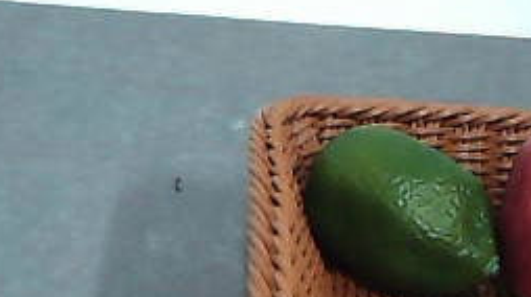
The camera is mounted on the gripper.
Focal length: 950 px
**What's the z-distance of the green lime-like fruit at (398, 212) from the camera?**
Around 34.9 cm

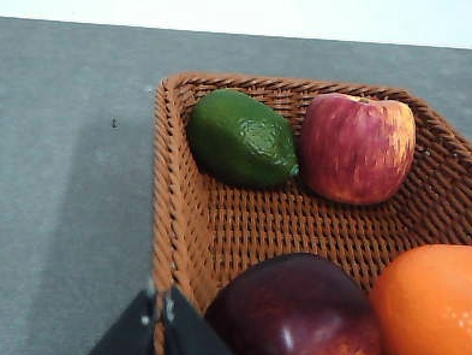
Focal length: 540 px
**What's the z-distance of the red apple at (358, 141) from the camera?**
Around 32.9 cm

